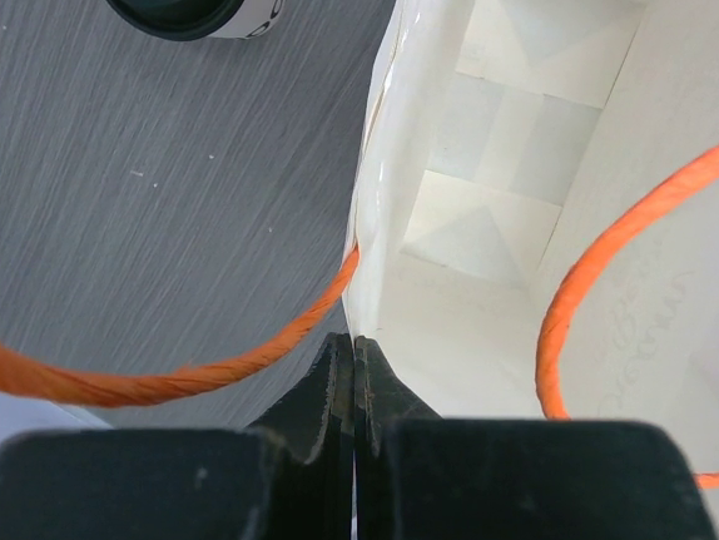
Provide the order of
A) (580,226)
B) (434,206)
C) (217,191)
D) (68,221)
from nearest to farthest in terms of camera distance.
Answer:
(580,226)
(434,206)
(217,191)
(68,221)

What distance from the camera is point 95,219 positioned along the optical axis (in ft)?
1.383

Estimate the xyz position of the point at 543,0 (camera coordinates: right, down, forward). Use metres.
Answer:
(0.119, -0.174, 0.318)

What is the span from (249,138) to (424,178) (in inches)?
5.41

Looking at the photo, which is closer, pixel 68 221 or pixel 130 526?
pixel 130 526

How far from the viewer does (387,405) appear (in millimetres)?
88

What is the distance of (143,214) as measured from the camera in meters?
0.414

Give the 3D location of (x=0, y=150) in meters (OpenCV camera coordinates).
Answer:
(-0.303, -0.100, 0.415)

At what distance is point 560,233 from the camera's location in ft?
1.154

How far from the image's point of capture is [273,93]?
14.52 inches

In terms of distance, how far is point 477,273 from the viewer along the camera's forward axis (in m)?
0.380

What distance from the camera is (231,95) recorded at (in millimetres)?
374

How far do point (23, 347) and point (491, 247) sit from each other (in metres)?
0.449

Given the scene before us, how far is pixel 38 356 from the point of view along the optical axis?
0.475 m

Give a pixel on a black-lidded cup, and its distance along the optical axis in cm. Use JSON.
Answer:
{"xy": [193, 0], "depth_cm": 24.2}

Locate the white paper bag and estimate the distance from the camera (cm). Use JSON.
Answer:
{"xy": [512, 191], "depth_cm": 35.8}

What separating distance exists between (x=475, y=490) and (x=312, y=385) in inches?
2.77

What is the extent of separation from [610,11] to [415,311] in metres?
0.230

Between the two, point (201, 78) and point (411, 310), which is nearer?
point (411, 310)
